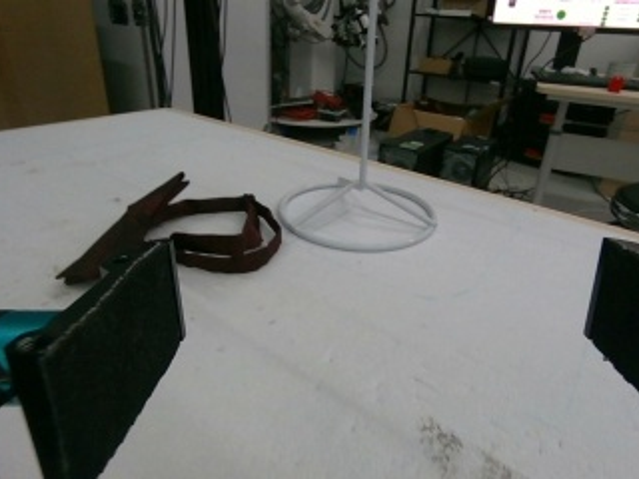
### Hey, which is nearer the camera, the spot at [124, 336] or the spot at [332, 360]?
the spot at [124, 336]

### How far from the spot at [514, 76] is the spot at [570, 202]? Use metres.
about 1.026 m

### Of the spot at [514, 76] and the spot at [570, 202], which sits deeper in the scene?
the spot at [514, 76]

